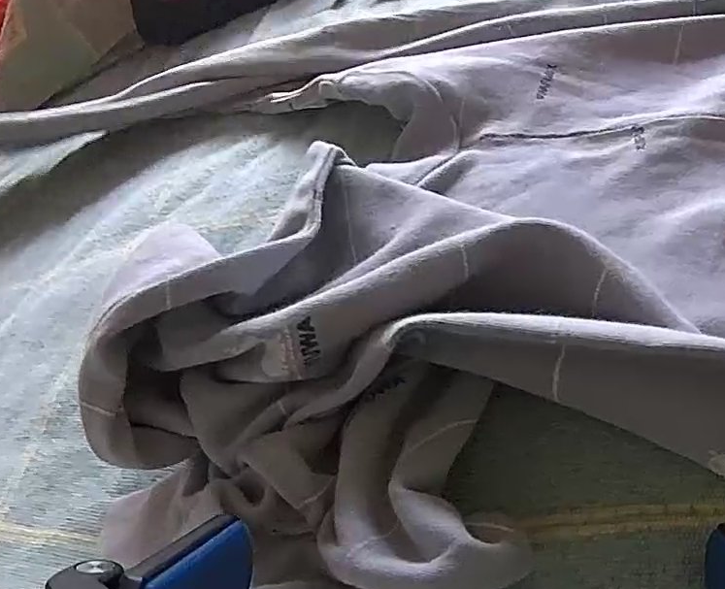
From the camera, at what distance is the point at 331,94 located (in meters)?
0.34

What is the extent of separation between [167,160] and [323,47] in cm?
10.9

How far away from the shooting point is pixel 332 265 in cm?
22.3

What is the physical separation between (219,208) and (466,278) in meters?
0.18

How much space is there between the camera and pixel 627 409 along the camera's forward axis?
15.7 centimetres

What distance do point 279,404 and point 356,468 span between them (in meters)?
0.03

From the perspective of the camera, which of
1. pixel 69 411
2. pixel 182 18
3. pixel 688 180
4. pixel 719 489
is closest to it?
pixel 719 489

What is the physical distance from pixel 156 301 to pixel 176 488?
6.0 centimetres

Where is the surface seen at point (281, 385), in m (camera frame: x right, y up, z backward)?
(-0.022, -0.024, -0.191)

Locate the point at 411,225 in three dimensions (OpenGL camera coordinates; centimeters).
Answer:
(1.4, 2.1, -22.0)

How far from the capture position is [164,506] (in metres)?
0.20

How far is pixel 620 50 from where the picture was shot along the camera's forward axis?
0.897 ft

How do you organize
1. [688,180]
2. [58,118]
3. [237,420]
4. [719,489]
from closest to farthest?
[719,489]
[237,420]
[688,180]
[58,118]

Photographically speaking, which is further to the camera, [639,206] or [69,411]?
[69,411]

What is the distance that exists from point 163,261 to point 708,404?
0.14 meters

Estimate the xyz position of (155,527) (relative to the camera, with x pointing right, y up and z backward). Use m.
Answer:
(-0.063, -0.067, -0.202)

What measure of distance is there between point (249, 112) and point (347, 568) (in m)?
0.30

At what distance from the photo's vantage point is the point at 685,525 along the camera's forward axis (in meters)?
0.14

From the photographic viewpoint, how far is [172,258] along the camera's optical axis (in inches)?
7.84

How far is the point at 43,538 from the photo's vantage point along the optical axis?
0.23 metres

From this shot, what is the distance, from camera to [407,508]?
151 millimetres

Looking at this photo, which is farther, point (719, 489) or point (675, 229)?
point (675, 229)

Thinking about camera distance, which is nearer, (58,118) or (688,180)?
(688,180)
